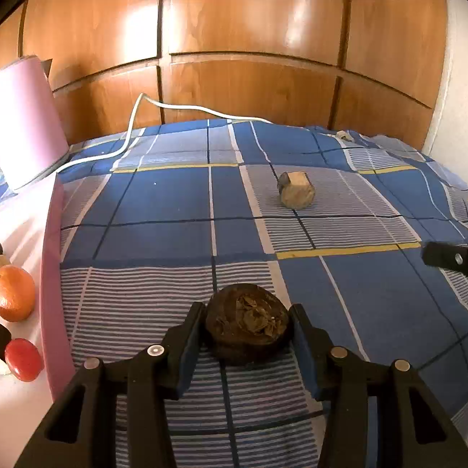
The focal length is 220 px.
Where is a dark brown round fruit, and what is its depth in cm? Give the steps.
Location: (247, 324)
Opposite edges: (206, 330), (288, 315)
Apparent size = sqrt((288 - 206)^2 + (330 - 315)^2) = 83 px
True size: about 3.9 cm
Distance from the camera = focal length * true size / apparent size = 220 * 3.9 / 83 = 10.3 cm
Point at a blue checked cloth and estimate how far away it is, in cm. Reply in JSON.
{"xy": [167, 223], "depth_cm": 17.4}
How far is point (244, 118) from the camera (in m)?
0.362
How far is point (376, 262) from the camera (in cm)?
15.8
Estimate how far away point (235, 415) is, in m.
0.079
